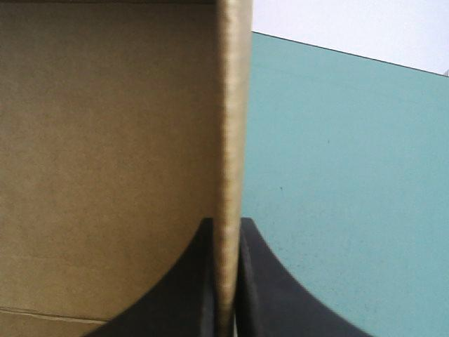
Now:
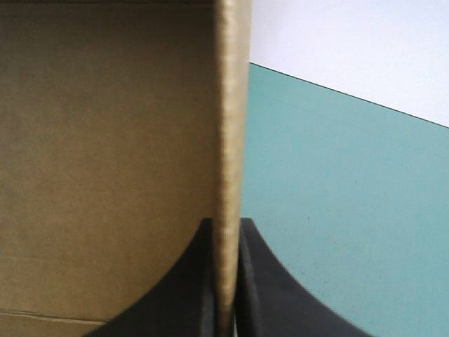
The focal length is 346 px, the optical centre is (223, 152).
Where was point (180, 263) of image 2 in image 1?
on the gripper
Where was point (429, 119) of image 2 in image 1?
[400, 63]
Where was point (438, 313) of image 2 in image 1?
[424, 272]
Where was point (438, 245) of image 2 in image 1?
[418, 200]
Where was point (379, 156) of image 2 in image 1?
[350, 111]
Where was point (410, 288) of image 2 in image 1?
[392, 249]
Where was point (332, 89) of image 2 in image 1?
[293, 42]
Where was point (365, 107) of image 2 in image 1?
[330, 59]
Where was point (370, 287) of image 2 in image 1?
[350, 254]
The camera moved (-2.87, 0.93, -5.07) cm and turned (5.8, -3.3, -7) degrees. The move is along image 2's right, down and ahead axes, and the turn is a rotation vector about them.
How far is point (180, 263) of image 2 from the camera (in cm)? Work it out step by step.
Same point in image 1: it moves with the camera, so can't triangulate
Estimated depth ≈ 8.8 cm
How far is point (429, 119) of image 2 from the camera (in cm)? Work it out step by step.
Same point in image 1: (400, 63)
Lens distortion: small
Corrected for the turn = (400, 63) rotated by (-5.8, 3.3, 7) degrees = (430, 121)
Shift in y = 121 - 119 = 2 px, too small to triangulate
Estimated depth ≈ 52.6 cm
